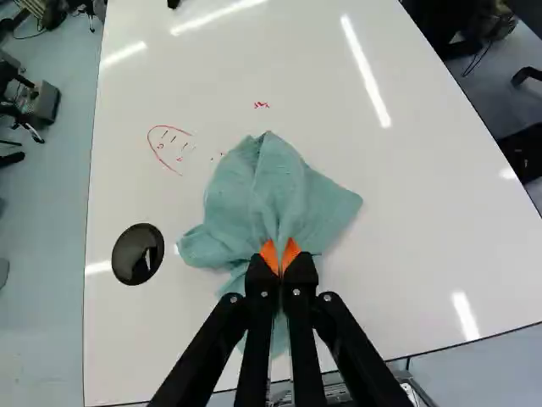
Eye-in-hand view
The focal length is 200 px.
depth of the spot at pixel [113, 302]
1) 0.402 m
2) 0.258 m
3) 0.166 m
2
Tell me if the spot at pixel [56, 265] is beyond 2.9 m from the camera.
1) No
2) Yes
1
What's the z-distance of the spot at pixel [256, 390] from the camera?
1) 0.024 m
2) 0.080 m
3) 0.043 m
2
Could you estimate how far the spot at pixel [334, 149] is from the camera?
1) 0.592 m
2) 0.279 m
2
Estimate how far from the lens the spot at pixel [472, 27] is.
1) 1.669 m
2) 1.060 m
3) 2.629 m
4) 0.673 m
2
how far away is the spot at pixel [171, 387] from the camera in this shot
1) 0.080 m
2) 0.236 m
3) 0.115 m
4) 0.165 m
1
